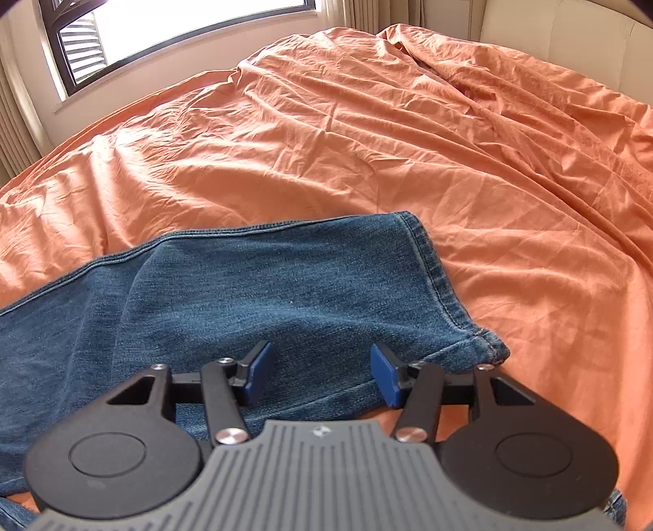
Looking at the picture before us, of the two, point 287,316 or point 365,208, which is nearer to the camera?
point 287,316

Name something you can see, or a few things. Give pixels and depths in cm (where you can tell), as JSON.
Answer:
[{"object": "window", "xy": [183, 24]}, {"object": "wrinkled orange sheet", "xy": [408, 143], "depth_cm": 32.3}, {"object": "cream headboard", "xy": [571, 41]}]

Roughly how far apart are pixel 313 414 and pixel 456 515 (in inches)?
5.01

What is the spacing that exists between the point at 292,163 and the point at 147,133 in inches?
15.53

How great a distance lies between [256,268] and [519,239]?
0.21 meters

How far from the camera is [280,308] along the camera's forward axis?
196mm

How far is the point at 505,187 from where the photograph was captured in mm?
239

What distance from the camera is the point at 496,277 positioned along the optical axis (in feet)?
0.62

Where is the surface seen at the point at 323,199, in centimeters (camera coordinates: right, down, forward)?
(-0.3, -6.8, 26.5)

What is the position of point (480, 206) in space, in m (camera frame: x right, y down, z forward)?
(0.138, -0.061, 0.239)

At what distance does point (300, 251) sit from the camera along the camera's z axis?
0.24 metres

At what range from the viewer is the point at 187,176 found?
12.57 inches

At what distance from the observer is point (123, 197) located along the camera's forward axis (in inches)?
12.60

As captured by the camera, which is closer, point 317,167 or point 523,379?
point 523,379

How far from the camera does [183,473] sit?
42mm

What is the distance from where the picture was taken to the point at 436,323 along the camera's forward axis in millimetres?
178

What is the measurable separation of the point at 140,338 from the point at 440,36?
77.5 cm

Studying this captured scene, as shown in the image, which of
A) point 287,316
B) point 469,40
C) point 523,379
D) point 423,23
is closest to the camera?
point 523,379
